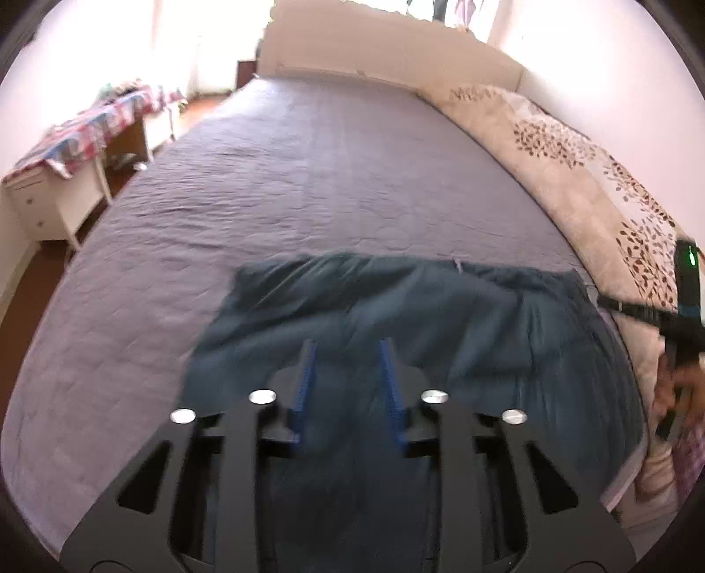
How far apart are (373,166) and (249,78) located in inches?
101.74

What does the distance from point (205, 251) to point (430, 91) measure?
1644 mm

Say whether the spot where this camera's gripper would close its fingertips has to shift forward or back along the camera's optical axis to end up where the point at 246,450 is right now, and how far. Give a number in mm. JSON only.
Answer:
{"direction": "back", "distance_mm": 76}

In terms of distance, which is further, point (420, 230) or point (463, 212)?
point (463, 212)

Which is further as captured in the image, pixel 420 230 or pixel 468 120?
pixel 468 120

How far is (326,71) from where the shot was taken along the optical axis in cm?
128.3

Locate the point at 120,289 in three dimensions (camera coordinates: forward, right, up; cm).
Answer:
(23.7, -28.0, -0.8)

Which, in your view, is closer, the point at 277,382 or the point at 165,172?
the point at 277,382

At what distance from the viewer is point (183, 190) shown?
376mm

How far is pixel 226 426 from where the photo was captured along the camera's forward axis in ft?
0.205

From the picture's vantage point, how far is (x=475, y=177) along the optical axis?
0.631m

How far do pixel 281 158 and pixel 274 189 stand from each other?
12.7 centimetres

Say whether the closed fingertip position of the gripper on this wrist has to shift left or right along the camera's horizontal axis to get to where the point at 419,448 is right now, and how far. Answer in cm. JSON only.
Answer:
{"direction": "right", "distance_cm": 2.0}

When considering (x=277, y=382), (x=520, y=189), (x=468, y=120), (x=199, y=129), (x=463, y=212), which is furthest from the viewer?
(x=468, y=120)

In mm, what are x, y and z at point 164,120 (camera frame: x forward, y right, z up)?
(1265, -1284, 1124)

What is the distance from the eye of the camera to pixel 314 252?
1.089ft

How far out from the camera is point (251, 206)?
0.371 m

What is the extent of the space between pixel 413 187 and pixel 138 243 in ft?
1.607

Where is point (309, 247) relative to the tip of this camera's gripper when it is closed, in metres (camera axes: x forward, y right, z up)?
(0.207, -0.051, 0.080)

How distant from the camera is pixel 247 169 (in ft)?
1.448

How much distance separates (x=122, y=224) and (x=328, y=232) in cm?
33.9

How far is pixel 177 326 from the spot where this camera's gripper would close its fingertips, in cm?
20.2

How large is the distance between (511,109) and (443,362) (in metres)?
1.281

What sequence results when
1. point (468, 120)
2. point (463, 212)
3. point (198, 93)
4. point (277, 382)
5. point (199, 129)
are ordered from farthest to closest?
point (198, 93) → point (468, 120) → point (199, 129) → point (463, 212) → point (277, 382)

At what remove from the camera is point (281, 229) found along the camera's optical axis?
34.8cm

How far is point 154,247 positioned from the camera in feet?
0.944

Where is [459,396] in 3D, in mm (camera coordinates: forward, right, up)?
(184, 85, -89)
